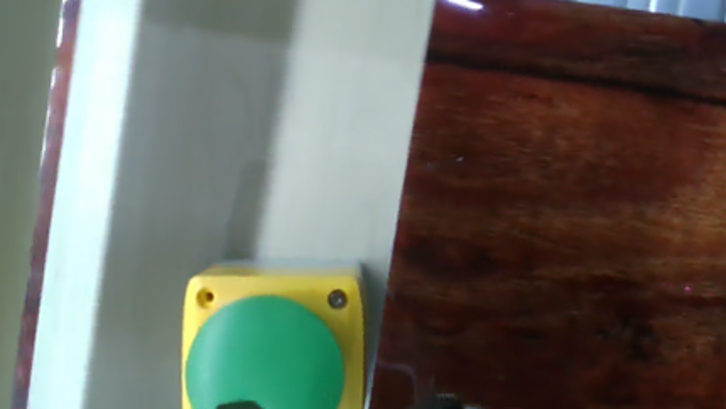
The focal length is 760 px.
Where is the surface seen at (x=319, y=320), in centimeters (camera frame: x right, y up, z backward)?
(-1.6, -4.3, -28.6)

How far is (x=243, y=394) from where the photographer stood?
10.96 inches

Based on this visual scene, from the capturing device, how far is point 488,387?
2.058ft

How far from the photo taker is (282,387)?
0.280 m

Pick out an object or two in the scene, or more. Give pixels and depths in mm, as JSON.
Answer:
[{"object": "box", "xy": [270, 349], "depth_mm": 281}]

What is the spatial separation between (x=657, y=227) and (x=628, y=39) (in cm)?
15.1

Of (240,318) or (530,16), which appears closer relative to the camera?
(240,318)

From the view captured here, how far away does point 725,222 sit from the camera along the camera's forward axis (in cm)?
61.3

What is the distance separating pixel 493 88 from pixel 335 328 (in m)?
0.364

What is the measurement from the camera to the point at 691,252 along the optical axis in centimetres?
61.5

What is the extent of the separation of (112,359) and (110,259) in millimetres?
49

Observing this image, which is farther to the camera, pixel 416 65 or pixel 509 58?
pixel 509 58

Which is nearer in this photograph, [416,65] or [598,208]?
[416,65]

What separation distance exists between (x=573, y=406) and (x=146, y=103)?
43.4cm

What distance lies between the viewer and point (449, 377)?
628 mm

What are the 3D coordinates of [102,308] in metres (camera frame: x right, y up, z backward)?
(-0.127, -0.051, -0.371)

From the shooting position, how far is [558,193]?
2.025ft

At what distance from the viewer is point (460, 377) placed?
62.8 centimetres
